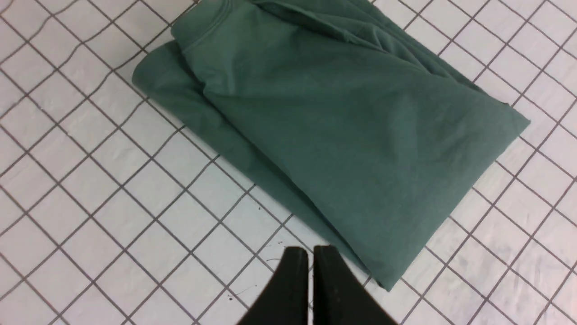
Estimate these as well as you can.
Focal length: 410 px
Operator: From this vantage point, how far off is pixel column 99, row 161 in cm? Just the number.
Robot: 40.9
Operator: Now determine: pixel column 516, row 35 or pixel column 162, row 225, which is farther from the camera?
Robot: pixel column 516, row 35
Operator: is pixel column 549, row 272 closer than 20cm to the camera
Answer yes or no.
Robot: no
Operator: Quick one: depth of pixel column 202, row 163 in cm? Just the number.
Robot: 41.3
Operator: i need the depth for pixel column 437, row 215
(in cm) Just the number.
Robot: 36.1
Operator: Tell me how far into the scene pixel column 8, row 181 sits, measured from the camera. (in cm) Just the number.
Robot: 39.8
